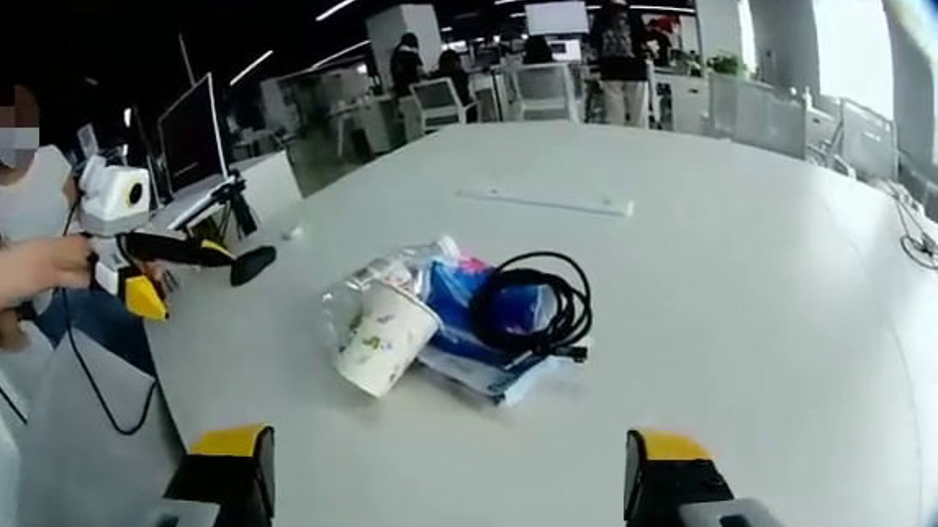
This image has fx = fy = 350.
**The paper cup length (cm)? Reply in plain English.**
The true length of the paper cup, not its pixel size, is 8.1 cm.

